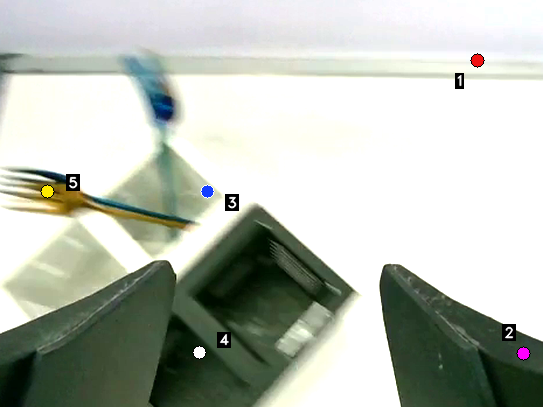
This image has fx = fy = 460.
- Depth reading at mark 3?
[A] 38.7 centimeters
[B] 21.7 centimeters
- A
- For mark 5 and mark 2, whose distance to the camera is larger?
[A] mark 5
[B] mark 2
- A
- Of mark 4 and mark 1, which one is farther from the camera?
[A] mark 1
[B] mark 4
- A
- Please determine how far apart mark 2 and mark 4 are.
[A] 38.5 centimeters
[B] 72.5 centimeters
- A
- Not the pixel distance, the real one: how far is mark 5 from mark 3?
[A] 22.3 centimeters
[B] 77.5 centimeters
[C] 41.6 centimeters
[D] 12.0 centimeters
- D
